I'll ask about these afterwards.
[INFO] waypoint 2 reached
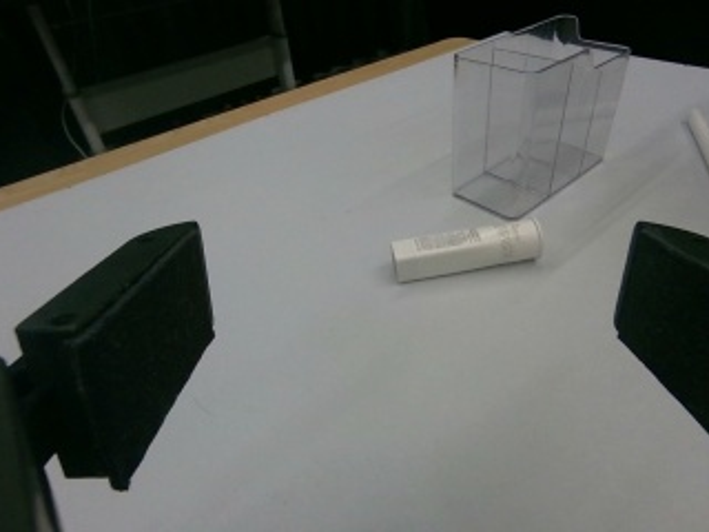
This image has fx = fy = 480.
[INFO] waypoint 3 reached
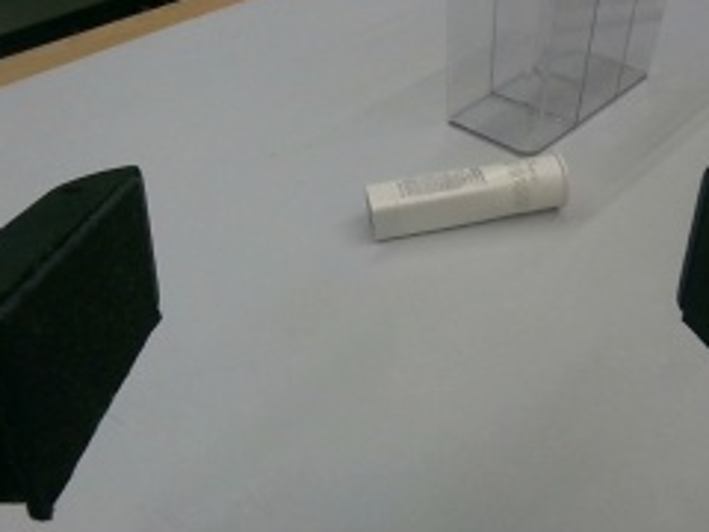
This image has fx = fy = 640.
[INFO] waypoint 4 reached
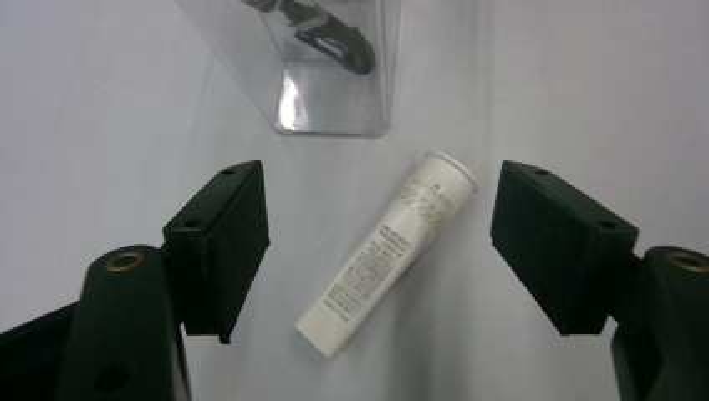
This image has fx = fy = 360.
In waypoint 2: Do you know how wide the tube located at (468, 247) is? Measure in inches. 0.9 inches.
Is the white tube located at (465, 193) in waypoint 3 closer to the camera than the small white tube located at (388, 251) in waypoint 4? No.
